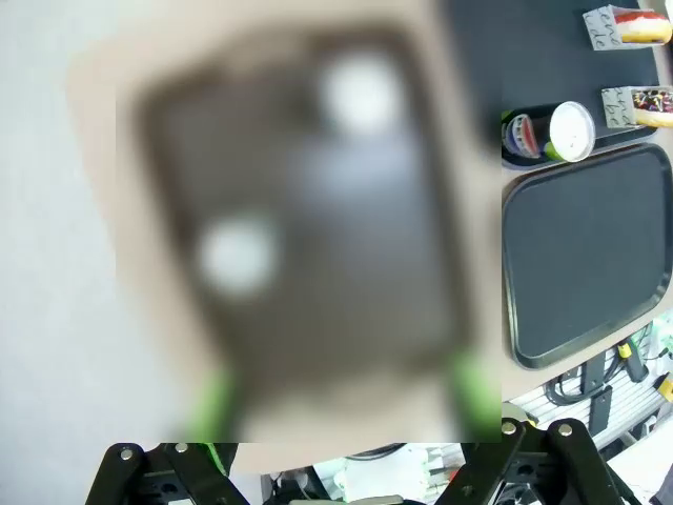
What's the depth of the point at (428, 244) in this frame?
400mm
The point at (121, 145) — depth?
327mm
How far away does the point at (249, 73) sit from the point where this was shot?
324mm
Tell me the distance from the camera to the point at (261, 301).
398mm
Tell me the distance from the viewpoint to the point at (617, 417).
784mm
